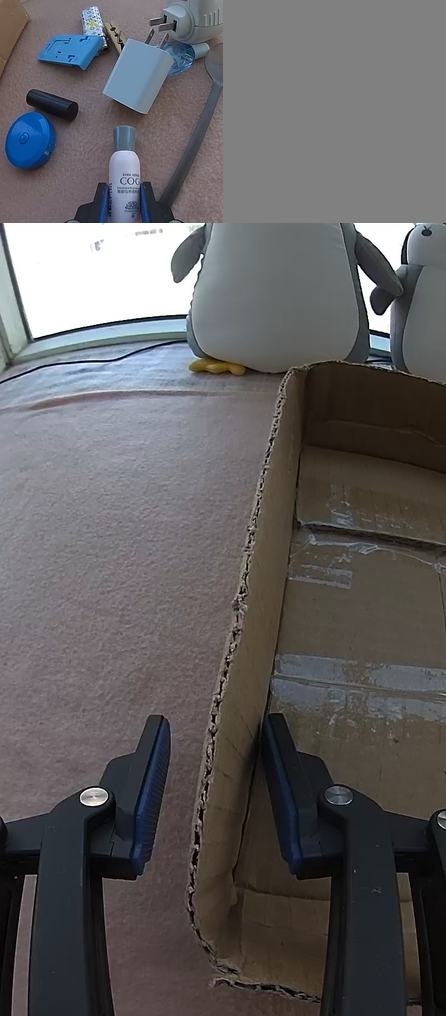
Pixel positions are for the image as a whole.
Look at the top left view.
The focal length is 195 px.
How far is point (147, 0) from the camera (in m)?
0.20
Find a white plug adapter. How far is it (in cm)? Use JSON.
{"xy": [201, 14], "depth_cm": 12.1}
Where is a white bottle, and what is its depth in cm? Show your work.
Location: (125, 171)
Edges: (107, 182), (141, 182)
Apparent span = 141 − 107 = 34 px
Physical span ≈ 2.0 cm
Depth = focal length × physical span ÷ apparent span = 195 × 2.0 ÷ 34 = 11.5 cm
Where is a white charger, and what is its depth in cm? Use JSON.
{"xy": [138, 75], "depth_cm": 12.7}
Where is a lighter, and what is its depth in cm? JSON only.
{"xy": [93, 23], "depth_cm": 18.1}
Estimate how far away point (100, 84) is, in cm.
16.5
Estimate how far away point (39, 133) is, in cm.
14.6
